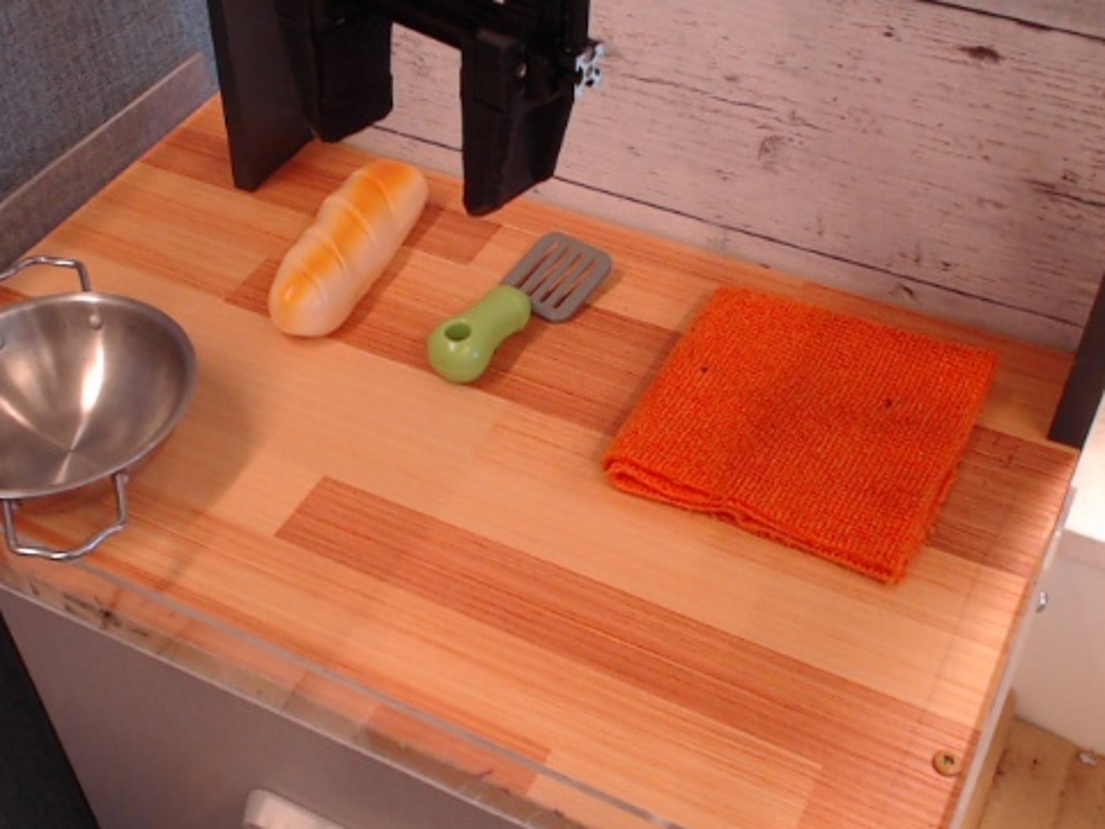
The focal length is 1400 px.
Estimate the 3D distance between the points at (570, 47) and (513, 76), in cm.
1.4
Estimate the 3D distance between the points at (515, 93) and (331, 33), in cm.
6.6
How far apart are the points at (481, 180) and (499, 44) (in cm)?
3.8
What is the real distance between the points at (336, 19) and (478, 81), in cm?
5.7
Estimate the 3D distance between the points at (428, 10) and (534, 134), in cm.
3.9
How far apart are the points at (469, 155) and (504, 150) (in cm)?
1.1
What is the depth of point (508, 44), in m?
0.306
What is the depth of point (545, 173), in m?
0.352
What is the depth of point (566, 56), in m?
0.308
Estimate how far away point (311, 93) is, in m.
0.362
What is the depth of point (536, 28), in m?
0.310
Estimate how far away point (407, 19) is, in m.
0.336
